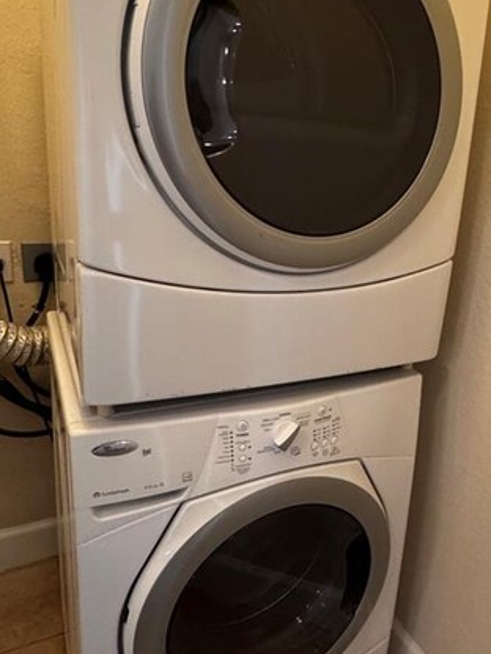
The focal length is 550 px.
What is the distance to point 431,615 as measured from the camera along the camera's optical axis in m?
1.27

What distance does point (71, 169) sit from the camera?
75cm

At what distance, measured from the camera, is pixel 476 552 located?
110 cm

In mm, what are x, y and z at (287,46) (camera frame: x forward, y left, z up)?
(728, -60, 380)

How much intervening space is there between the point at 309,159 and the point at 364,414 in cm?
46

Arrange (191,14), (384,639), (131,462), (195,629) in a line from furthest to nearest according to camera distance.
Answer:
(384,639)
(195,629)
(131,462)
(191,14)

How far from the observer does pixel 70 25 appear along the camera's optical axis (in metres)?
0.67

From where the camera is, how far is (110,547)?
858 mm

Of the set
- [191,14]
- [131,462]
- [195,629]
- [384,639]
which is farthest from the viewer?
[384,639]

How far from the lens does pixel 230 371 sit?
857mm

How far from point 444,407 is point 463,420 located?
71 mm

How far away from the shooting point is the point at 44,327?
1446mm

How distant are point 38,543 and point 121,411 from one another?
3.64ft

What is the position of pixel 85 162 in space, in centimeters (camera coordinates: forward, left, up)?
(71, 19, 20)

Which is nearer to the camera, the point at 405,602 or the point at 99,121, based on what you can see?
the point at 99,121

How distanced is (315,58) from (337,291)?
0.34m

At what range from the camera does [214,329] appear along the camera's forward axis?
82 centimetres

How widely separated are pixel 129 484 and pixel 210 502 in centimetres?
13

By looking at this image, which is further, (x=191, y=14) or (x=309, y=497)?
(x=309, y=497)

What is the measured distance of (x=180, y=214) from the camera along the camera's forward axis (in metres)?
0.75

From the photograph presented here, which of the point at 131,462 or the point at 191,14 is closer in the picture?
the point at 191,14

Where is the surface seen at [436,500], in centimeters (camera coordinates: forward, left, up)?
(122, -44, -39)

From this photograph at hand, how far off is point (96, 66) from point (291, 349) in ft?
1.55
